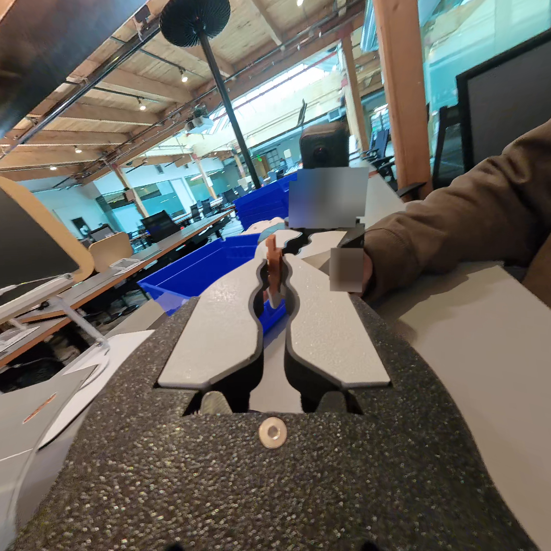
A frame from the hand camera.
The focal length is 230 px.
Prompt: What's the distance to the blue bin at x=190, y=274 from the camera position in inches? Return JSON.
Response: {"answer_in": 20.9}

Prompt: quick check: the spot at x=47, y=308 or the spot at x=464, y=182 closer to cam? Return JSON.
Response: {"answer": "spot at x=464, y=182"}

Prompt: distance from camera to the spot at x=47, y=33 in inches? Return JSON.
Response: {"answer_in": 75.9}

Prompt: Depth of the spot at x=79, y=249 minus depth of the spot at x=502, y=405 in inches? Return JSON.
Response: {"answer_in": 12.5}

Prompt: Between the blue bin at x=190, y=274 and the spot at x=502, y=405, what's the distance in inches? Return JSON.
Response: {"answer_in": 20.4}

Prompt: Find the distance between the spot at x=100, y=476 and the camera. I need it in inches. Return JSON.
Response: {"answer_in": 1.7}

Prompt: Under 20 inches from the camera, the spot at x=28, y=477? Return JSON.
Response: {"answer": true}

